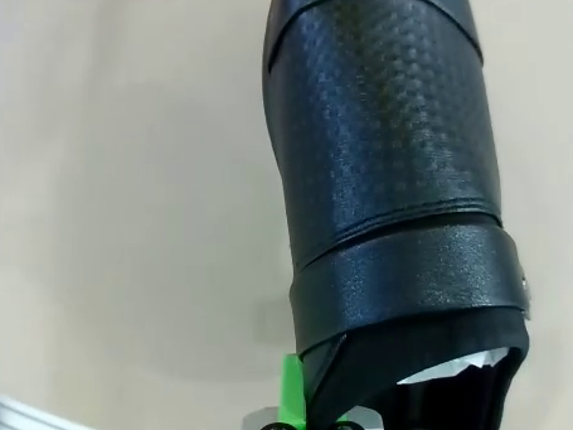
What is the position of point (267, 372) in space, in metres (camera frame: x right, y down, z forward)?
(-0.013, 0.100, 0.280)

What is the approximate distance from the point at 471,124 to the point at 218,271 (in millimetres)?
190

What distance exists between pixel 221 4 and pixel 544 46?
203 mm

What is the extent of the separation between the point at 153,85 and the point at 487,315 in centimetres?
23.3

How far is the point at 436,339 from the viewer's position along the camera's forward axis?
3.91 inches

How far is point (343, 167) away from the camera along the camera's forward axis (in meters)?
0.117

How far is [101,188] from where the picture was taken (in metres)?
0.273

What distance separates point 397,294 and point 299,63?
72mm

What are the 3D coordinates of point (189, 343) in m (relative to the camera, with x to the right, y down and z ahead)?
(-0.063, 0.082, 0.281)

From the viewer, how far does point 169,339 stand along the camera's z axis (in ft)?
0.924

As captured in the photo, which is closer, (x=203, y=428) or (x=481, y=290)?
(x=481, y=290)

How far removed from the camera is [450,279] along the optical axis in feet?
0.332

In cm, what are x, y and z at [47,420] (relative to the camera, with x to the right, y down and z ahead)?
(-28.4, 23.4, 44.7)

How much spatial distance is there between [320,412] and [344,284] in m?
0.033

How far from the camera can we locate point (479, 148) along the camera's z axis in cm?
11.9

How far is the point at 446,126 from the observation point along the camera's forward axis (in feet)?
0.379

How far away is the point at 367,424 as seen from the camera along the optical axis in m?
0.106

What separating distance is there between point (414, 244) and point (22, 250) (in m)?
0.278

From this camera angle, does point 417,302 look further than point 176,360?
No

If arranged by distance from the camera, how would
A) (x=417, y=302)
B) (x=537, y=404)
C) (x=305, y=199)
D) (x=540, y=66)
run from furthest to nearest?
1. (x=537, y=404)
2. (x=540, y=66)
3. (x=305, y=199)
4. (x=417, y=302)

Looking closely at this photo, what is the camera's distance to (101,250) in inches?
10.92

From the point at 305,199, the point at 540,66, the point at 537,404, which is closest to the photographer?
the point at 305,199
